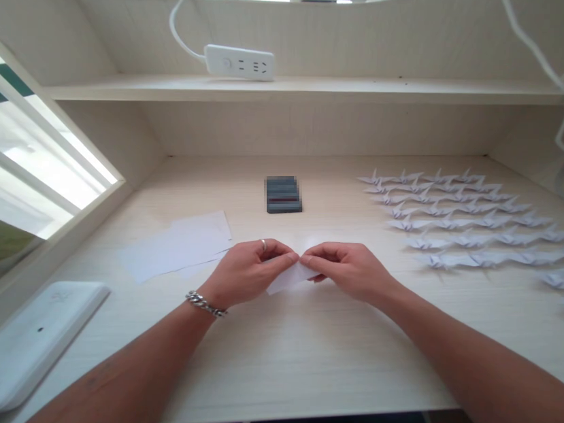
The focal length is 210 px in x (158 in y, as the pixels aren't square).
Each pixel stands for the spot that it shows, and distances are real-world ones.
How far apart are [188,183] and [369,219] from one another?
1.460 feet

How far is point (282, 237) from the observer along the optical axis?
37.1cm

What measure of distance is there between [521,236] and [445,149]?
0.426 metres

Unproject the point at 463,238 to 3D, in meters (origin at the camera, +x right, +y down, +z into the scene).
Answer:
(0.312, 0.063, 0.345)

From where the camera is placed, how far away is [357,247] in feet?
0.810

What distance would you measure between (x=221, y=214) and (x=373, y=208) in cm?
30.9

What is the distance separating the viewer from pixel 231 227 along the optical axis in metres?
0.405

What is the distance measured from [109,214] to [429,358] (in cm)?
55.7

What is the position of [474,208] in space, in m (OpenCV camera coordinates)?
(0.389, -0.008, 0.408)

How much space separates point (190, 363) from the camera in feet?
0.667

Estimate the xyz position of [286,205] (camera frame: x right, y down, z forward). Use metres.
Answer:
(0.010, -0.016, 0.448)

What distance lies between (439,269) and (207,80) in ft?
1.902

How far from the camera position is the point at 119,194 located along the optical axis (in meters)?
0.468

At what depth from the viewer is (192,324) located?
7.96 inches

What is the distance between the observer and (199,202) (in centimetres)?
47.3

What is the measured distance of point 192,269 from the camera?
33.5 cm

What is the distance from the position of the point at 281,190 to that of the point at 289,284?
0.949 ft

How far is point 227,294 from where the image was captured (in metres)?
0.215
